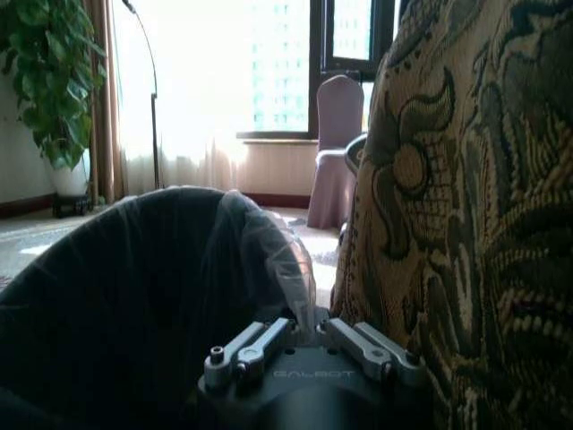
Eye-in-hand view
The z-distance from the camera to the surface at (202, 82) is two hundred seventy-four centimetres.
The estimated depth of the surface at (52, 321) from the camera is twenty centimetres.
The surface at (76, 285) and the surface at (52, 321) are two centimetres apart.
Looking through the camera, the surface at (76, 285) is about twenty-two centimetres away.
